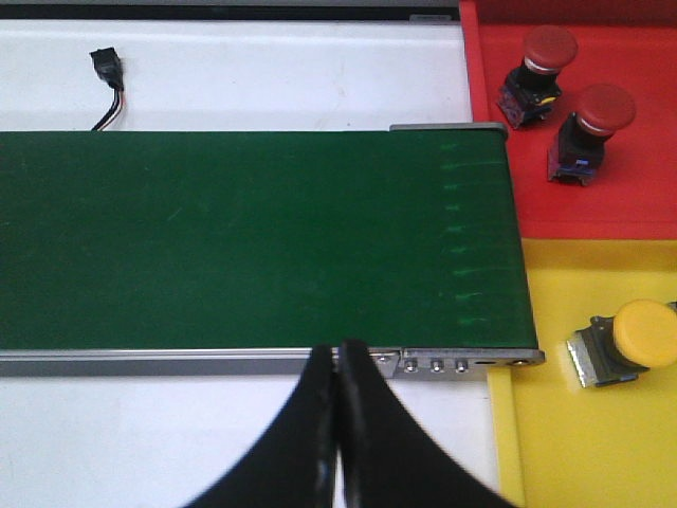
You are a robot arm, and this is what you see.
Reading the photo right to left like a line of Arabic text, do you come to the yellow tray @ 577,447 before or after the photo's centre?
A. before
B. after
A
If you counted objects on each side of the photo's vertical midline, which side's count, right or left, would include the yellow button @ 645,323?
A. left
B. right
B
